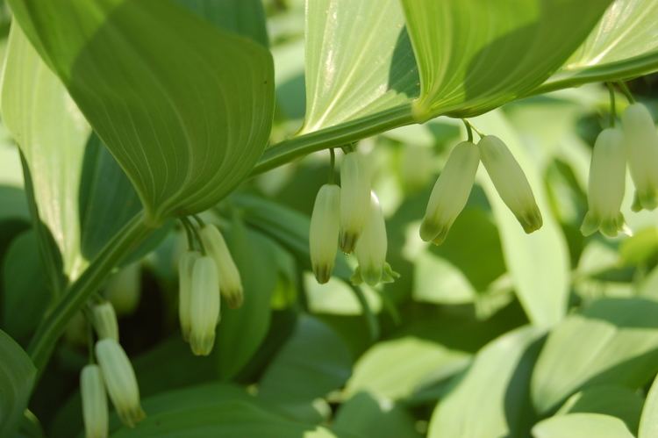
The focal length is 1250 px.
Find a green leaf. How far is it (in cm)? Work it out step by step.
Location: (534, 248)
Endpoints: (496, 111), (552, 322)
Size in pixels = sqrt((552 - 496)^2 + (322 - 111)^2) = 218 px
Physical size ≈ 5.5 cm
Distance from the camera = focal length * physical size / size in pixels = 1250 * 5.5 / 218 = 31.5 cm
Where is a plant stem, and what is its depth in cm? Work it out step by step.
Location: (87, 288)
Endpoints: (31, 356), (143, 214)
Size in pixels = sqrt((143 - 31)^2 + (356 - 214)^2) = 181 px
Physical size ≈ 3.5 cm
Distance from the camera = focal length * physical size / size in pixels = 1250 * 3.5 / 181 = 24.2 cm
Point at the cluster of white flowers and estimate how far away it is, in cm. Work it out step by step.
Location: (349, 225)
Endpoints: (346, 154), (354, 283)
Size in pixels = sqrt((354 - 346)^2 + (283 - 154)^2) = 129 px
Physical size ≈ 2.4 cm
Distance from the camera = focal length * physical size / size in pixels = 1250 * 2.4 / 129 = 23.3 cm
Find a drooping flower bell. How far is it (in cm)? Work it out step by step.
Location: (606, 184)
Endpoints: (602, 232), (611, 128)
Size in pixels = sqrt((611 - 602)^2 + (232 - 128)^2) = 104 px
Physical size ≈ 1.9 cm
Distance from the camera = focal length * physical size / size in pixels = 1250 * 1.9 / 104 = 22.8 cm
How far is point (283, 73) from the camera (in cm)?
39.0
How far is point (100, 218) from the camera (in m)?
0.264
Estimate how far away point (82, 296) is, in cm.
24.3
